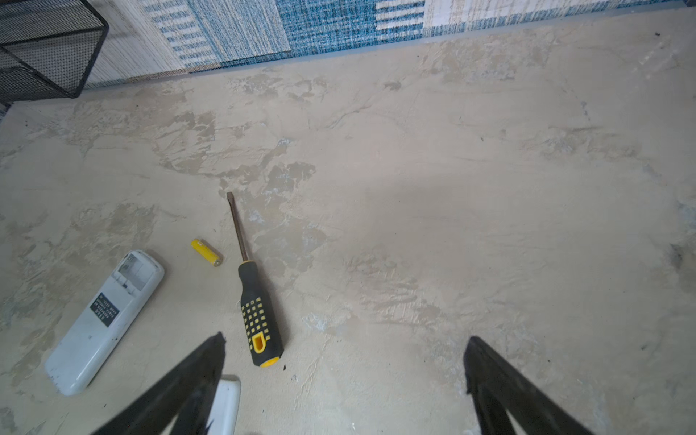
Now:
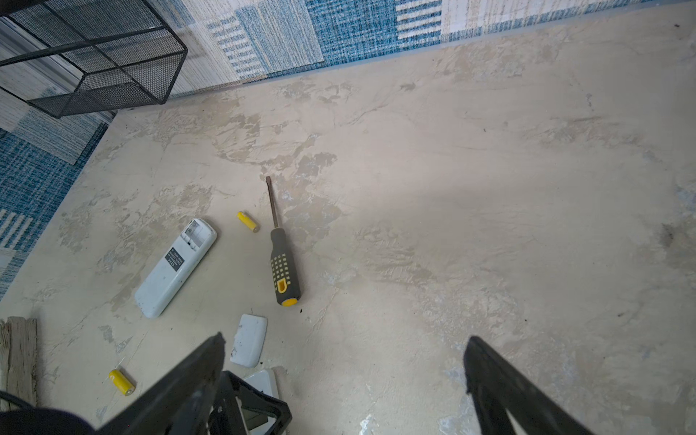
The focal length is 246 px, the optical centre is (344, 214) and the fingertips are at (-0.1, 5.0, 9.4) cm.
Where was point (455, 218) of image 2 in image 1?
[460, 242]
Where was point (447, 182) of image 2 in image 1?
[447, 198]
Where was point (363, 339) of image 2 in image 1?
[366, 398]
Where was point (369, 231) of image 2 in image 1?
[363, 260]
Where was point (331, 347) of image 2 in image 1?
[327, 413]
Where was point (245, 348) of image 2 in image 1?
[213, 426]
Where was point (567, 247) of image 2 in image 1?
[582, 272]
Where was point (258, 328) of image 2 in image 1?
[229, 397]
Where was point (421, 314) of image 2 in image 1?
[433, 361]
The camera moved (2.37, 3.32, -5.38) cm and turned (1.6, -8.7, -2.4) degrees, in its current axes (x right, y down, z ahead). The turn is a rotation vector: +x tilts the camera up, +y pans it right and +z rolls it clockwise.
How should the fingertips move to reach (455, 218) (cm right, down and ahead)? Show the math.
Same point in image 1: (460, 242)
Lens distortion: small
With the camera's turn undone = (460, 242) rotated by (-1.6, 8.7, 2.4) degrees = (509, 258)
Shift in x = 509 - 455 = 54 px
Pixels from centre = 509 - 344 = 165 px
Depth = (focal length × move right - pixels from centre × move ahead) / shift = (246 × 2.37 - 165 × (-5.38)) / 54 = (583.02 - (-887.7)) / 54 = 1470.72 / 54 = 27.2 cm
Right of the camera = (x - centre x) × depth / focal length = (455 - 344) × 27.2 / 246 = 12.3 cm
Down from the camera = (y - centre y) × depth / focal length = (218 - 214) × 27.2 / 246 = 0.4 cm
From the fingertips = (right, down, depth) - fingertips = (12.3, 0.4, 27.2) - (-0.1, 5.0, 9.4) = (12.4, -4.6, 17.8) cm
Is that point where the fingertips would close? no
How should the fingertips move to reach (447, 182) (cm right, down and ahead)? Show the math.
Same point in image 1: (447, 198)
Lens distortion: small
With the camera's turn undone = (447, 198) rotated by (-1.6, 8.7, 2.4) degrees = (495, 209)
Shift in x = 495 - 447 = 48 px
Pixels from centre = 495 - 344 = 151 px
Depth = (focal length × move right - pixels from centre × move ahead) / shift = (246 × 2.37 - 151 × (-5.38)) / 48 = (583.02 - (-812.38)) / 48 = 1395.4 / 48 = 29.1 cm
Right of the camera ≈ 12.2 cm
Down from the camera ≈ -3.6 cm
From the fingertips = (right, down, depth) - fingertips = (12.2, -3.6, 29.1) - (-0.1, 5.0, 9.4) = (12.3, -8.6, 19.7) cm
Is that point where the fingertips would close? no
